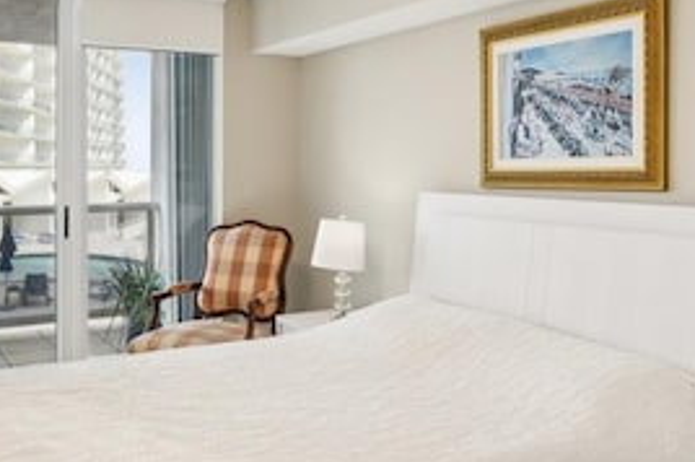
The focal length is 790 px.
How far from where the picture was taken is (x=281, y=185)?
533cm

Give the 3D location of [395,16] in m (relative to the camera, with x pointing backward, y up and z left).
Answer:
(-4.00, 1.10, -0.24)

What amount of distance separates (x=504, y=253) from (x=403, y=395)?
3.18 ft

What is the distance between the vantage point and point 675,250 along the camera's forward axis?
285cm

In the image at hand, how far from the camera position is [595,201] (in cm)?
330

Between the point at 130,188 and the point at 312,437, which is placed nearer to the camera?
the point at 312,437

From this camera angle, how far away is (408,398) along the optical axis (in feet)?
9.16

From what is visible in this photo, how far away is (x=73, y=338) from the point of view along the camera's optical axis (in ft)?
15.3

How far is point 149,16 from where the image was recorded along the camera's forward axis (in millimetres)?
4661

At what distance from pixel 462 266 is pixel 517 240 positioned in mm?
346

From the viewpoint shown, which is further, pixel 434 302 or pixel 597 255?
pixel 434 302

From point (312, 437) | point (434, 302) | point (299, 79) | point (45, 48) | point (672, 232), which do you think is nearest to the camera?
point (312, 437)

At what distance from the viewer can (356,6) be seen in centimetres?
410

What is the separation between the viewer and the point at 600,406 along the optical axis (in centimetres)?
252

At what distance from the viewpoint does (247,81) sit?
5.13m

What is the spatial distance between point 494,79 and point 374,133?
103cm

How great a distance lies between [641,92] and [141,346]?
8.90ft

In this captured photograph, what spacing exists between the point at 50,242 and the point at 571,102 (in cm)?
304

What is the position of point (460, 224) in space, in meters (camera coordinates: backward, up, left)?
(-3.78, 0.04, -0.52)

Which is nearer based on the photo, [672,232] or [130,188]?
[672,232]

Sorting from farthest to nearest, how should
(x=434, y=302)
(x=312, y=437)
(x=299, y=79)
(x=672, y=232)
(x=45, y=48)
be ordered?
(x=299, y=79), (x=45, y=48), (x=434, y=302), (x=672, y=232), (x=312, y=437)

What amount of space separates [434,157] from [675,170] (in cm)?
138

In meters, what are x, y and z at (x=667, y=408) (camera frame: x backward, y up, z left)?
(-2.62, -0.55, -0.99)
